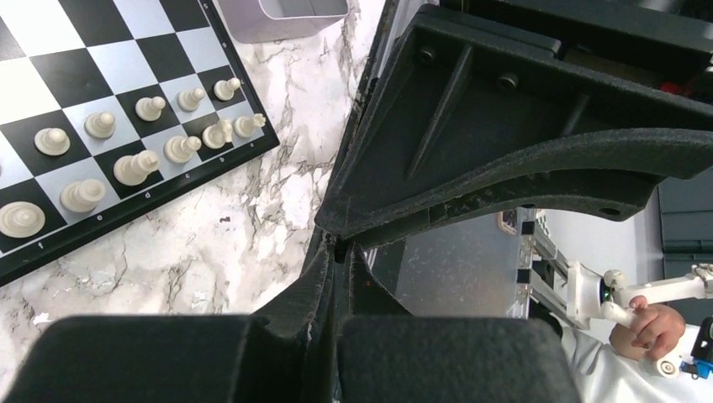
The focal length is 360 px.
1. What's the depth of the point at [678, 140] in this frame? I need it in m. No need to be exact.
0.10
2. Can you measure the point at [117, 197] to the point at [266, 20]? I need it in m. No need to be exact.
0.18
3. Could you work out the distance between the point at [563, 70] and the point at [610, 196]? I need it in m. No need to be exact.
0.06
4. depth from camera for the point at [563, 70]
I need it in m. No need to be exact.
0.11
